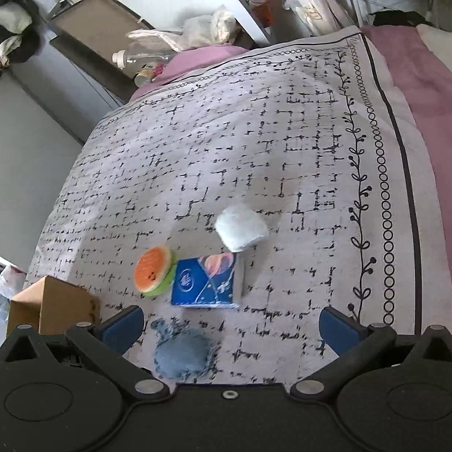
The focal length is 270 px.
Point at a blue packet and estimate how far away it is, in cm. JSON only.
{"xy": [211, 280], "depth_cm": 25.5}
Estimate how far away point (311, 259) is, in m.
0.251
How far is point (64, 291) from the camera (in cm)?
30.5
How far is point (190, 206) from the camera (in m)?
0.346
